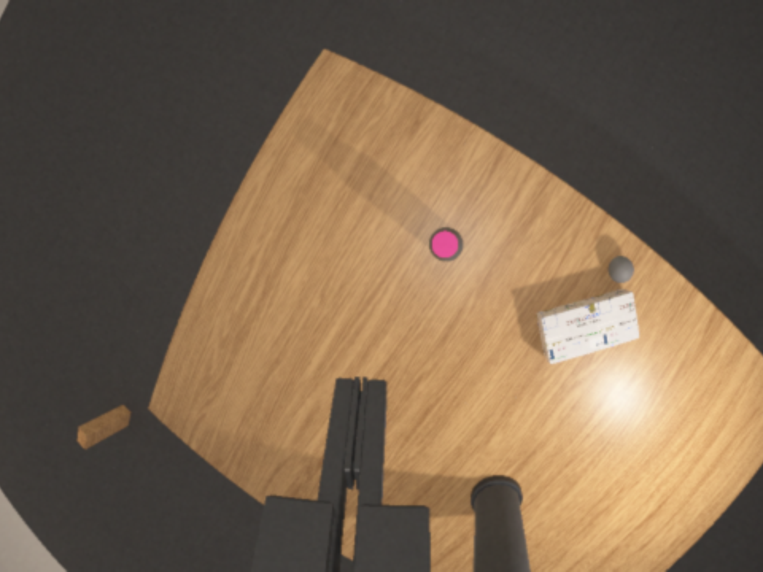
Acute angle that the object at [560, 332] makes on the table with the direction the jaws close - 17 degrees
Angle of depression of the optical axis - 77 degrees
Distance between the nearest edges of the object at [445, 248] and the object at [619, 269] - 219 millimetres
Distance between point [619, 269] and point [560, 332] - 125 millimetres
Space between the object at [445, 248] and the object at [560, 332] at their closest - 144 millimetres
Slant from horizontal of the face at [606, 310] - 1 degree
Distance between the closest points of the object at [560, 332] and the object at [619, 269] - 13 millimetres
